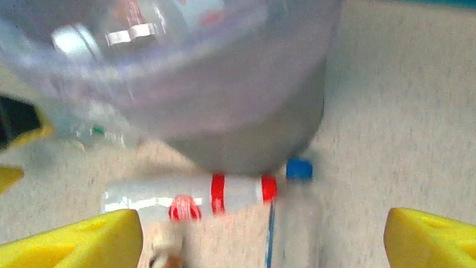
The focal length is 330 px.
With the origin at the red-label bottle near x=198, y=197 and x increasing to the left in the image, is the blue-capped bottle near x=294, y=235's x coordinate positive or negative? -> Negative
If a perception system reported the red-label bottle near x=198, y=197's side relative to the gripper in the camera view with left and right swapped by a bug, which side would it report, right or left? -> Right
